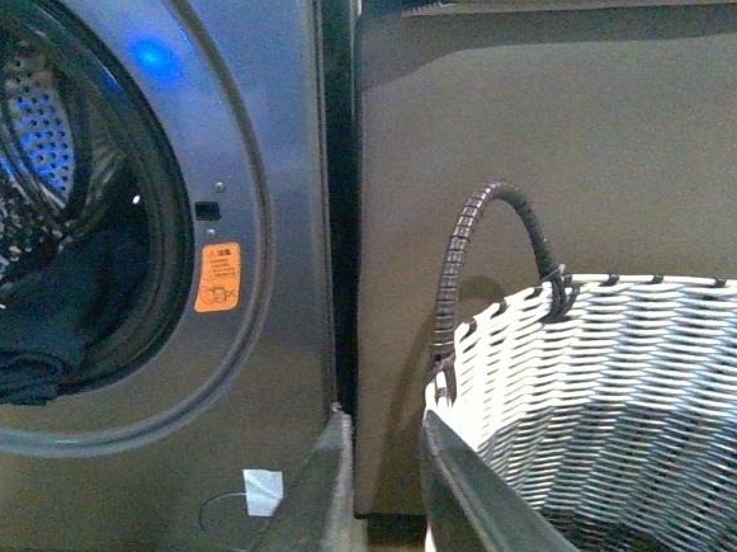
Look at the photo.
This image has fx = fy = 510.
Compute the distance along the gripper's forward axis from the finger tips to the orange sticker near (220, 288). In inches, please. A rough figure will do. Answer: About 12 in, forward only.
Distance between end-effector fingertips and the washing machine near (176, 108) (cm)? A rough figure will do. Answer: The gap is 32 cm.
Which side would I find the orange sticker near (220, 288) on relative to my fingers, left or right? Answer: Left, I think.
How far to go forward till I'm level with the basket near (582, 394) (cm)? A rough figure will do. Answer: Around 26 cm to go.
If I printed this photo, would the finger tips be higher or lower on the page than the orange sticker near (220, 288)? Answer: The finger tips are lower in the photo.
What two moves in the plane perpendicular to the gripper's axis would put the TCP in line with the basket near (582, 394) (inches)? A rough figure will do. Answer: It's 8 in right and 8 in down.
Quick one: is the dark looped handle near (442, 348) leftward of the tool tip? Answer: no
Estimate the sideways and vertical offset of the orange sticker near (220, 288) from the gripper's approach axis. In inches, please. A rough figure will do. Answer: It's 4 in left and 5 in down.
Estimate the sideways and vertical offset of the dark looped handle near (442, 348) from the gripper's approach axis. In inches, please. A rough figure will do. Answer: It's 2 in right and 3 in down.
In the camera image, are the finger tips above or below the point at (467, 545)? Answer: The finger tips appear above the point at (467, 545) in the camera image.
